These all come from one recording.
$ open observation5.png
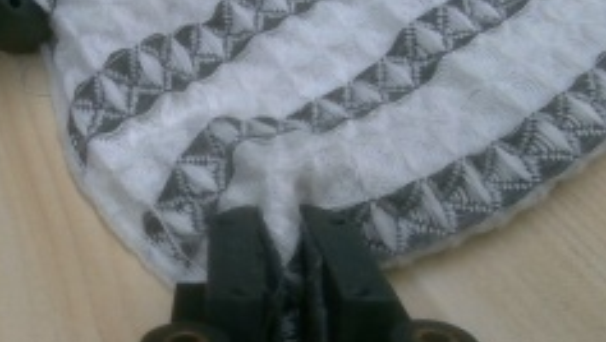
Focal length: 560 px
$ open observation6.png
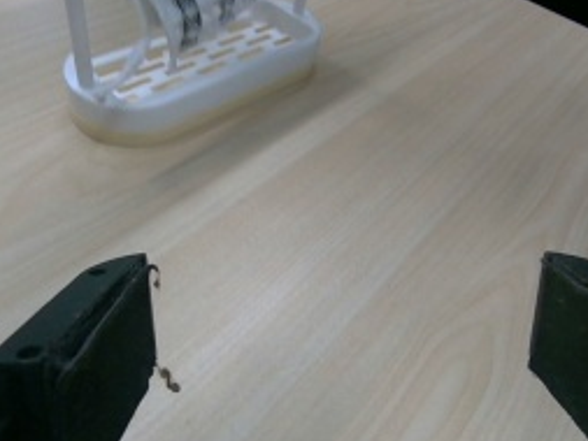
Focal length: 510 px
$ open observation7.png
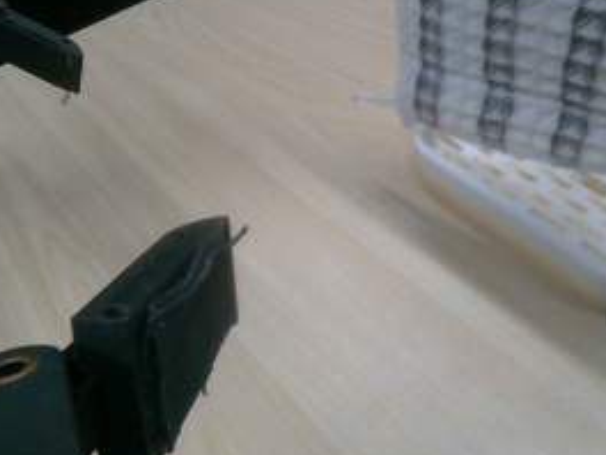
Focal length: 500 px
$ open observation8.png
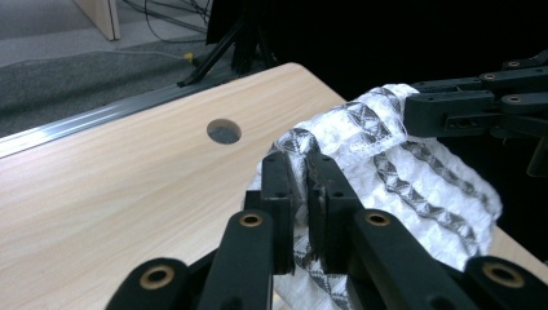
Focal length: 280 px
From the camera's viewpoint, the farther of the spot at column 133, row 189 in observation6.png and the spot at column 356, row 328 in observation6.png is the spot at column 133, row 189 in observation6.png.
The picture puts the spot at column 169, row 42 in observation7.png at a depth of 18.1 inches.
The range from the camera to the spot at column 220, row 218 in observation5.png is 3.6 inches.
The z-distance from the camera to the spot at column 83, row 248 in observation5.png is 4.5 inches.
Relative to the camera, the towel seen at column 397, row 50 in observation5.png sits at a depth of 5.0 inches.
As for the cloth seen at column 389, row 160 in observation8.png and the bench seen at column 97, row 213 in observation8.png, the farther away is the bench.
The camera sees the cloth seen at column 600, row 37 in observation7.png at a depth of 6.2 inches.
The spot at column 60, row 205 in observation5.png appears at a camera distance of 4.8 inches.
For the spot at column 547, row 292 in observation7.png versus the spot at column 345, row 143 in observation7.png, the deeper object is the spot at column 345, row 143 in observation7.png.
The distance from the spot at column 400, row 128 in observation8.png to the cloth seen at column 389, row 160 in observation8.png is 1.0 inches.
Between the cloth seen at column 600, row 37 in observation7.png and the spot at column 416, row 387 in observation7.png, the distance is 6.2 inches.
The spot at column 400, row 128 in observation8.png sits 6.2 inches from the camera.
